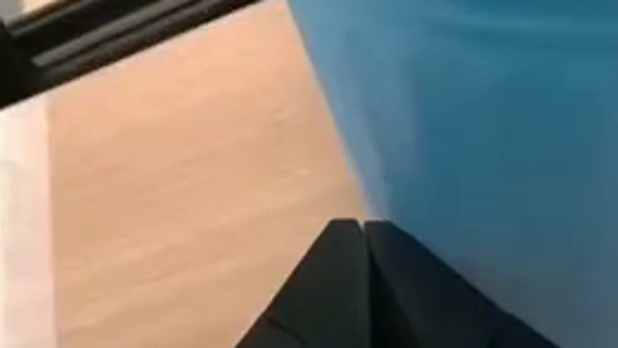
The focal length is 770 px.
> I want to know how far the spot at (20, 36) is from the camera. (in m) A rough figure will do.
0.44 m
> Which lies at the greater depth: the spot at (129, 259) or the spot at (493, 320)?
the spot at (129, 259)
> Does the spot at (434, 81) fall at a range of less than 0.05 m from the camera? Return a boolean.
false
> What is the distance between the camera and the spot at (538, 183), in m? A rough figure will do.
0.08 m
> Give me the depth of the spot at (370, 46). (in m) A rough figure will do.
0.08 m
> Is the camera more than 0.054 m away from the spot at (420, 282)? Return a boolean.
true
